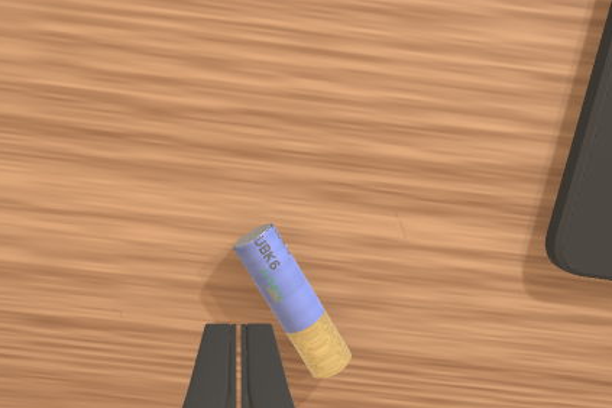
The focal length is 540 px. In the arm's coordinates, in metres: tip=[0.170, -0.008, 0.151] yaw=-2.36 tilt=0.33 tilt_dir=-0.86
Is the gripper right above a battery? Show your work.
Battery: at (292, 301)
Spot straight below the gripper: (233, 268)
Error right in the picture ~ 0.018 m
Error up in the picture ~ -0.006 m
Picture right, in the arm's axes = (cos(yaw), sin(yaw)) = (cos(-2.36), sin(-2.36)) = (-0.710, -0.704)
Picture up, in the arm's axes = (-sin(yaw), cos(yaw)) = (0.704, -0.710)
Move = error right * picture right + error up * picture up = 0.018 * (-0.710, -0.704) + (-0.006) * (0.704, -0.710) = (-0.017, -0.008) m
Goal = tip + move = (0.170, -0.008) + (-0.017, -0.008) = (0.153, -0.016) m
Distance to move = sqrt((-0.017)**2 + (-0.008)**2) = 0.019 m
Lined up (within 0.02 m)? 0.019 < 0.02, so yes
